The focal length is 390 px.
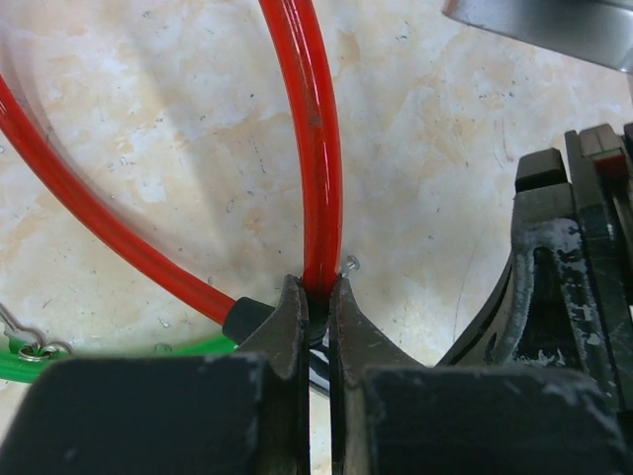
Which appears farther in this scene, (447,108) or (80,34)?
(447,108)

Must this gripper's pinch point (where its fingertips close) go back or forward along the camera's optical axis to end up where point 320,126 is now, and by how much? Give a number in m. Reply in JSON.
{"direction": "back", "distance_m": 0.040}

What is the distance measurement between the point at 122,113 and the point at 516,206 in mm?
195

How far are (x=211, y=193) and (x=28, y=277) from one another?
0.327 ft

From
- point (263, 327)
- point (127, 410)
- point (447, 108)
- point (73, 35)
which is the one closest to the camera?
point (127, 410)

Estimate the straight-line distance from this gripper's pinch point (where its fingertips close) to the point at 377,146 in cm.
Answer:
10.9

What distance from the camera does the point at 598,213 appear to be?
0.230 feet

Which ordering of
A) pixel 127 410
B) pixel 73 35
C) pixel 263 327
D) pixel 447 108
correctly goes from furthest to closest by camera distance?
pixel 447 108 → pixel 73 35 → pixel 263 327 → pixel 127 410

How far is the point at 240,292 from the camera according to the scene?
0.21 metres

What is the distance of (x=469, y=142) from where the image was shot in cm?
23.6

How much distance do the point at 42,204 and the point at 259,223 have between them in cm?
10.9

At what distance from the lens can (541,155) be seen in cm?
10.7

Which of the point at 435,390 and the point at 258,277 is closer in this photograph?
the point at 435,390

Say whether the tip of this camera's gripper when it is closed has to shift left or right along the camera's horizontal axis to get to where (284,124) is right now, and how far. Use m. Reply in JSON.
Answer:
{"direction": "left", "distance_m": 0.022}

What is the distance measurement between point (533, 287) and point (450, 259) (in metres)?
0.16

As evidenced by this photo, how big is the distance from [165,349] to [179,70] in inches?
5.85

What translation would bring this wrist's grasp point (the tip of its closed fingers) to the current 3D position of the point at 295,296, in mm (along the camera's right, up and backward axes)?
(-9, 1, 27)

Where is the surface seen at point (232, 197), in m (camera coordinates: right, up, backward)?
(-0.048, 0.022, -0.210)

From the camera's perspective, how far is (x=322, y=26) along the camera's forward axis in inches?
8.58

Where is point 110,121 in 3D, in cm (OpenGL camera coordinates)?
(-10.9, 6.0, -19.8)

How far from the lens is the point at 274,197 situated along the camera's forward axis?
214 mm

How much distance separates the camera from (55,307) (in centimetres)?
19.4

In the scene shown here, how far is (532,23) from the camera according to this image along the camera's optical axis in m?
0.07

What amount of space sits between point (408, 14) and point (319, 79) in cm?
16.0

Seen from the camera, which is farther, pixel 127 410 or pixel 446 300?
pixel 446 300

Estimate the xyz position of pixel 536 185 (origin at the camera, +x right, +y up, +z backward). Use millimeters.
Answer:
(55, 13, -98)

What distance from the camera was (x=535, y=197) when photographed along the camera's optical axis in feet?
0.28
